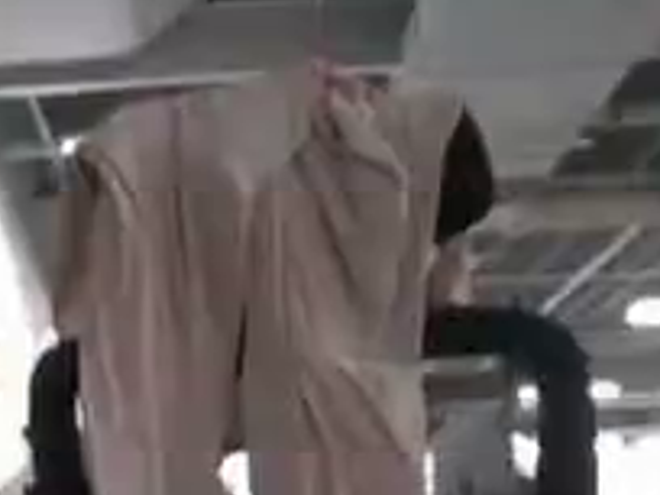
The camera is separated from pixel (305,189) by 855 millimeters.
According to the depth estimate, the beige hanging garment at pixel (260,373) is 800 millimeters from the camera.
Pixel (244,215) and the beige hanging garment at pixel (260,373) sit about 126 millimeters from each other.
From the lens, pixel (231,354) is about 815 millimeters away.
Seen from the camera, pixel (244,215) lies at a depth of 838 millimeters.
